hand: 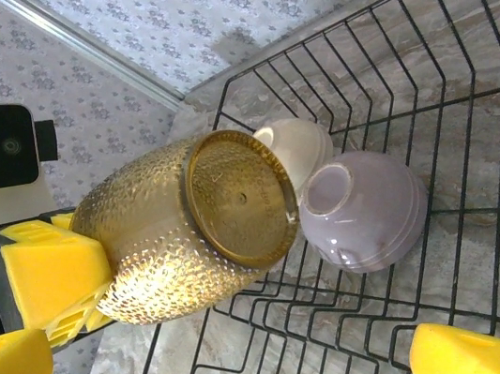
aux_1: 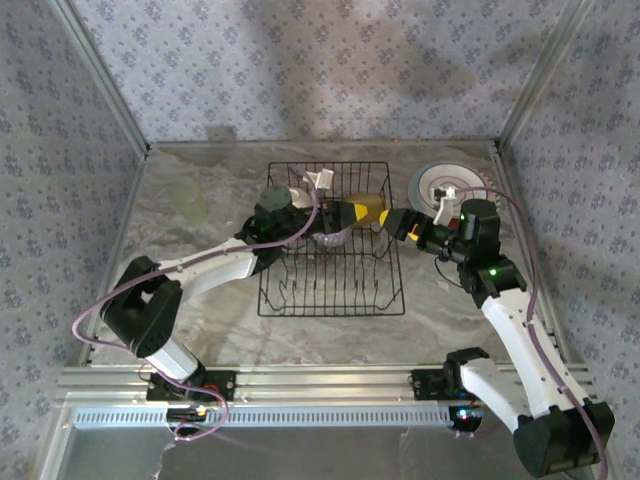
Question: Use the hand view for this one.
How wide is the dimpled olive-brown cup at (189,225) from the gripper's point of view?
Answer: 0.071 metres

